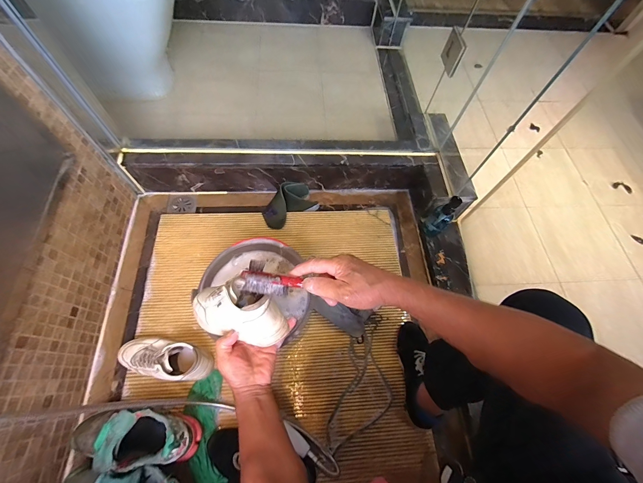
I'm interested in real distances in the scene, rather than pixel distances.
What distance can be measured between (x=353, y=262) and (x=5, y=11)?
0.862 metres

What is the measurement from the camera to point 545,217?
106.6cm

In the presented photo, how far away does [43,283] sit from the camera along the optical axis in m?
0.637

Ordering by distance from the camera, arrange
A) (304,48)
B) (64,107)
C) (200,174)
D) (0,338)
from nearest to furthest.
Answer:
(0,338) → (64,107) → (200,174) → (304,48)

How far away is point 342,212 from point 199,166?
511 millimetres

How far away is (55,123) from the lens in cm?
68.7

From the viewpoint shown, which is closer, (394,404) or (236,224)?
(394,404)

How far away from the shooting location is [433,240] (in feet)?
3.158

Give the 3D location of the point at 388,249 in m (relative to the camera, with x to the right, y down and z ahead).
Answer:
(0.233, 0.028, 0.966)

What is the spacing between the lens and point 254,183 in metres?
1.011

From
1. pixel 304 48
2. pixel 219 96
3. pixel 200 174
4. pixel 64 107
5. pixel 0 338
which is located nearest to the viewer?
pixel 0 338

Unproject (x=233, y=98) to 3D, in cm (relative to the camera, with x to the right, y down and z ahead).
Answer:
(-40.1, -65.1, 127.3)

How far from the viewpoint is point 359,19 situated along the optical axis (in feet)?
4.883

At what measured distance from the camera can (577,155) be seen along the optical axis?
1.189 m

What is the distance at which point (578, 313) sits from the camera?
0.442 meters

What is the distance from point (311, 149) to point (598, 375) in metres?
0.853

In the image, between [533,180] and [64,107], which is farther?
[533,180]

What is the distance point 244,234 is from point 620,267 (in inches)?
53.06

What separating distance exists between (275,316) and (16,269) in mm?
559

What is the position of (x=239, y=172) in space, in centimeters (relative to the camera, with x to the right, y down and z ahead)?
(-27.9, -23.5, 94.8)

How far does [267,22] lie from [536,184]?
1.528 metres

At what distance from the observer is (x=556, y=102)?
135.9cm

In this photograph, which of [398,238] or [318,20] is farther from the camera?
[318,20]
